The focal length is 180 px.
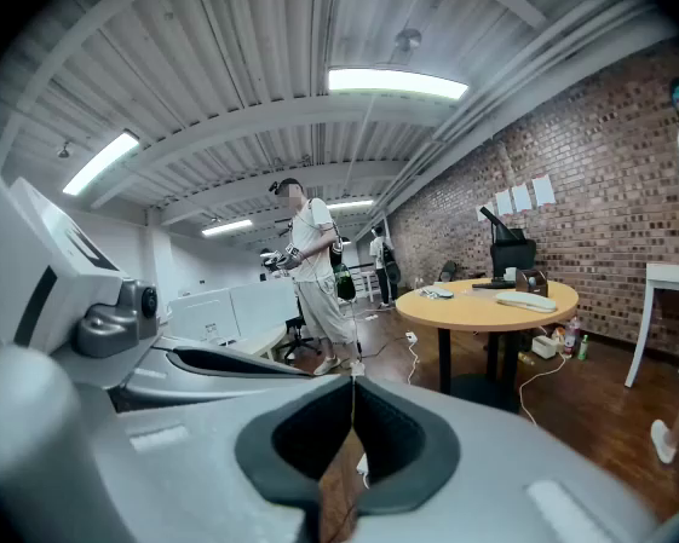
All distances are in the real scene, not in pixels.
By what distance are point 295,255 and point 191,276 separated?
4.527 meters

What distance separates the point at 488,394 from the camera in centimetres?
84.3

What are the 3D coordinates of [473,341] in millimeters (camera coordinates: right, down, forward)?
(1436, 739, 1566)

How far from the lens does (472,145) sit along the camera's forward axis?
6.276 ft

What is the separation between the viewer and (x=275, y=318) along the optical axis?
3.241 ft

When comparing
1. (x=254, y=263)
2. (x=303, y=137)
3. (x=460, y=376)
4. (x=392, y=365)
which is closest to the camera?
(x=460, y=376)

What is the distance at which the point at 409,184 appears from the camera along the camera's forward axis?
3.799 m

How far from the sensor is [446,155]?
249.2 centimetres

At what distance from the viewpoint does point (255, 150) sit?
242.3 cm

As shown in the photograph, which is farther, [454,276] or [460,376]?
[454,276]

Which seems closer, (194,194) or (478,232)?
(478,232)

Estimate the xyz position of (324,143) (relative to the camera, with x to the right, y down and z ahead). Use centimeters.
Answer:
(-25.6, -203.2, 260.0)

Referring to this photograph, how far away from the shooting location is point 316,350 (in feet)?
7.379

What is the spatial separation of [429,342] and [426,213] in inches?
106.88

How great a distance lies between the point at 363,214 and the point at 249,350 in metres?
5.457

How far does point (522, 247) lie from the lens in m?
1.330

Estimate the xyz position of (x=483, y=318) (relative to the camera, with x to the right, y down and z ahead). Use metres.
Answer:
(0.509, 0.161, 0.519)

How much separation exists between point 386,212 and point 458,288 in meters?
4.803

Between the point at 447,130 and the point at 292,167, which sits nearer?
the point at 447,130

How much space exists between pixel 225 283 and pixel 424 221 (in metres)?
5.829

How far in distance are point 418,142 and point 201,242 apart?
18.968ft

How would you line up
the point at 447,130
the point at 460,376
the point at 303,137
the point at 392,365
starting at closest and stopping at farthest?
1. the point at 460,376
2. the point at 392,365
3. the point at 447,130
4. the point at 303,137

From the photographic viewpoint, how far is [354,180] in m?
3.372
